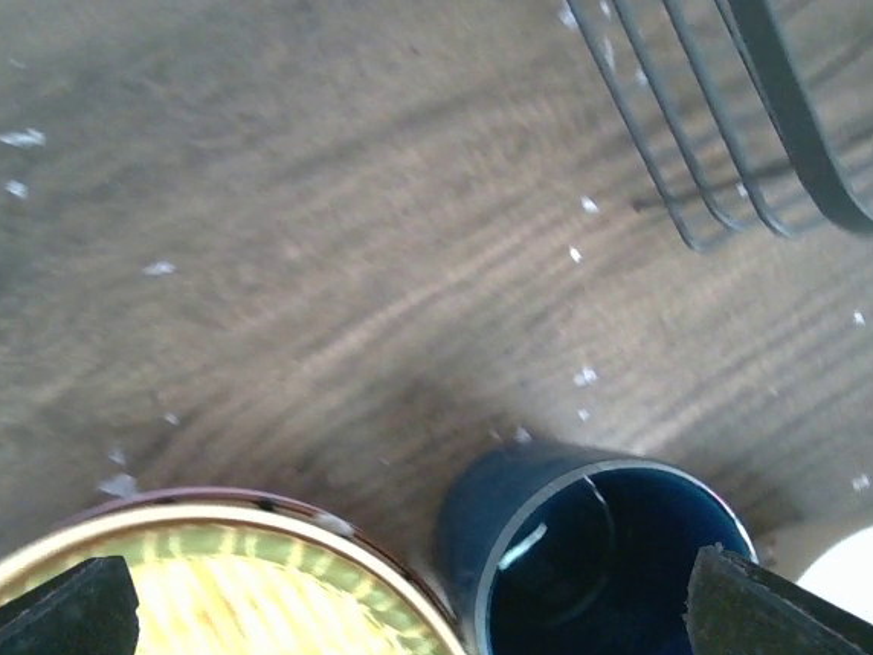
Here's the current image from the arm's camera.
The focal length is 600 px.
If the gripper moved right, as seen from its wrist camera, would that carry it toward the mug at pixel x=570, y=545?
Yes.
Should someone who says the mug at pixel x=570, y=545 appears right of the gripper in the wrist camera view be corrected?
No.
